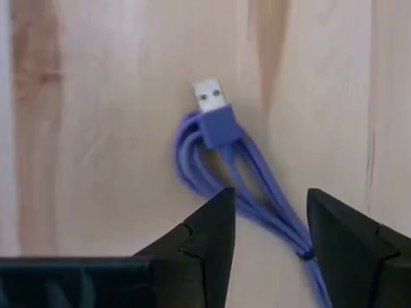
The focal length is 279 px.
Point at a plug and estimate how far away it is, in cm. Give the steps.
Pixel: (211, 106)
Edge pixels: (197, 99), (221, 90)
Size in the image = √((221 - 197)² + (99 - 90)²) = 26 px
True size ≈ 1.1 cm
Distance = focal length × true size / size in the image = 279 × 1.1 / 26 = 11.8 cm
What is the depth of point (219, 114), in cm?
11.8
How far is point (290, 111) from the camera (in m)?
0.148
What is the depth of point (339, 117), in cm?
16.2
